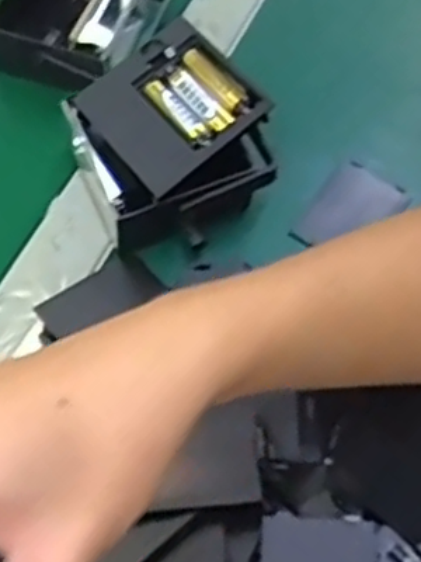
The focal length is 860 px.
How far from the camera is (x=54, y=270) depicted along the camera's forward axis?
0.464 metres

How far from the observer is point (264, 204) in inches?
18.85

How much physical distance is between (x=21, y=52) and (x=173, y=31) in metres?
0.095

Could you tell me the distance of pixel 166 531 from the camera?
377 millimetres

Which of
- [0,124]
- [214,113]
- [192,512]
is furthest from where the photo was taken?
[0,124]

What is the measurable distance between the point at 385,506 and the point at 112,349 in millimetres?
174

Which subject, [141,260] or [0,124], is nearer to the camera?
[141,260]

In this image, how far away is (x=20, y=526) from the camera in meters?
0.255

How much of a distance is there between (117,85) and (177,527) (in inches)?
8.74

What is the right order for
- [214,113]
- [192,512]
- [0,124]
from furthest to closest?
[0,124], [214,113], [192,512]

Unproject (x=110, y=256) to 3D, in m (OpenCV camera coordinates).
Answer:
(-0.054, -0.014, 0.464)

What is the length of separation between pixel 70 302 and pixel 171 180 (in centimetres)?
8.1

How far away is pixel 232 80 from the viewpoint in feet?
1.478

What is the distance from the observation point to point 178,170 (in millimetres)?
438

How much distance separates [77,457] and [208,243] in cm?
22.2

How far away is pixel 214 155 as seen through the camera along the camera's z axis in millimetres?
442

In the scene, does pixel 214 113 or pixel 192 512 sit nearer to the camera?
pixel 192 512

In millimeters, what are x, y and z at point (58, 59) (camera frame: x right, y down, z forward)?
(-90, -130, 490)

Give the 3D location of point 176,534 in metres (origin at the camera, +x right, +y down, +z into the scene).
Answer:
(-0.015, 0.104, 0.378)

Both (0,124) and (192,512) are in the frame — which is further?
(0,124)

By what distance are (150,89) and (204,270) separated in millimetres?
103

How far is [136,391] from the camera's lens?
0.271 meters

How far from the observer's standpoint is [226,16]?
0.545 metres
